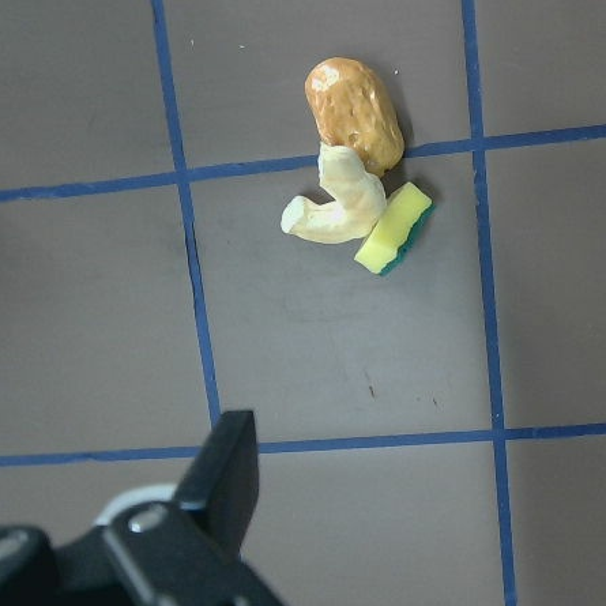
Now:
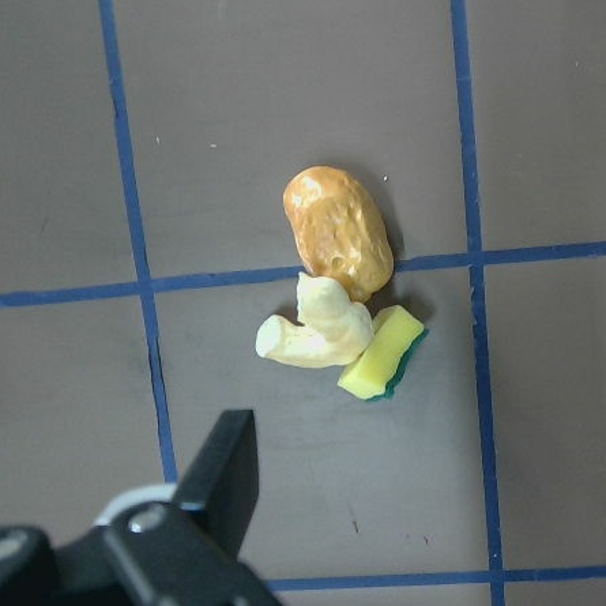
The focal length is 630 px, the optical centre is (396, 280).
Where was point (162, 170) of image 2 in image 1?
[197, 70]
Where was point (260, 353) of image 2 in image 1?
[285, 229]
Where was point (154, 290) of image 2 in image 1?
[190, 179]
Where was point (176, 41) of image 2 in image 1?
out of view
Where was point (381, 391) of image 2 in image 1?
[394, 256]
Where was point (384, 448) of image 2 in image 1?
[397, 319]
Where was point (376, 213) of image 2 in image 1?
[388, 98]
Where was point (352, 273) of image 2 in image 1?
[367, 148]
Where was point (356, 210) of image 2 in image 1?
[370, 91]
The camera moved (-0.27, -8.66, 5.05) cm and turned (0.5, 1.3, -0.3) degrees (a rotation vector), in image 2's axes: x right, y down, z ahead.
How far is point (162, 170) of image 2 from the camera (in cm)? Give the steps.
Same point in image 1: (197, 70)
Lens distortion: small
Corrected for the turn = (197, 70) rotated by (-0.5, -1.3, 0.3) degrees = (183, 73)
Disparity in y = 73 - 170 = -97 px
Pixels from centre = 73 - 280 = -207 px
Depth = (focal length * move down - pixels from centre * move ahead) / disparity = (630 * (-8.66) - (-207) * 5.05) / (-97) = (-5455.8 - (-1045.35)) / (-97) = -4410.45 / (-97) = 45.5 cm
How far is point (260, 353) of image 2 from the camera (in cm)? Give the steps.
Same point in image 1: (285, 229)
Lens distortion: small
Corrected for the turn = (285, 229) rotated by (-0.5, -1.3, 0.3) degrees = (271, 234)
Disparity in y = 234 - 353 = -119 px
Pixels from centre = 234 - 280 = -46 px
Depth = (focal length * move down - pixels from centre * move ahead) / disparity = (630 * (-8.66) - (-46) * 5.05) / (-119) = (-5455.8 - (-232.3)) / (-119) = -5223.5 / (-119) = 43.9 cm
